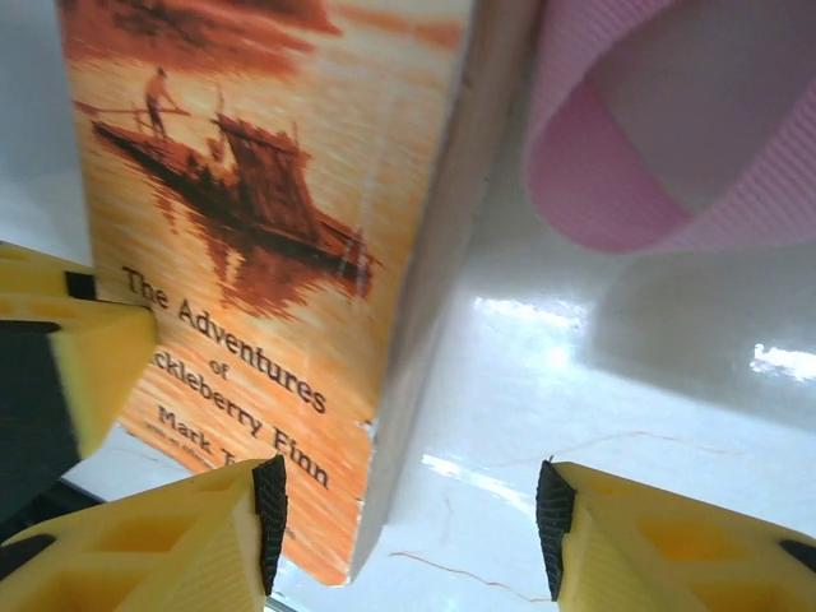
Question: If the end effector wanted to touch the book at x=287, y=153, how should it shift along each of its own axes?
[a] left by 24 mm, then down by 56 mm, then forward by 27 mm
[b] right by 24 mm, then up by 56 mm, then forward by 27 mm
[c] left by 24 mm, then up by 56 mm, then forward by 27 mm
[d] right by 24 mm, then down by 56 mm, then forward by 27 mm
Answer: c

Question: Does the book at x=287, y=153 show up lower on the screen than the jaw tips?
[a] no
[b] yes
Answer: a

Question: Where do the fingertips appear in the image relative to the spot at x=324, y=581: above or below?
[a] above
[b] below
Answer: a

